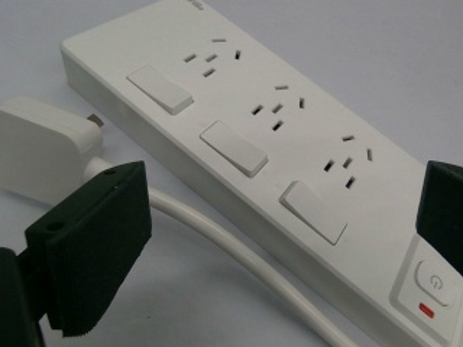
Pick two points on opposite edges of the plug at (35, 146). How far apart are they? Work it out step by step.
True span ≈ 3.6 cm
Opposite edges: (19, 192), (50, 105)
Span in pixels = √((50 - 19)² + (192 - 105)²) = 92 px
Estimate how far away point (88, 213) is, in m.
0.066
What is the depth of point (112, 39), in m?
0.152
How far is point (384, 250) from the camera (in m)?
0.134
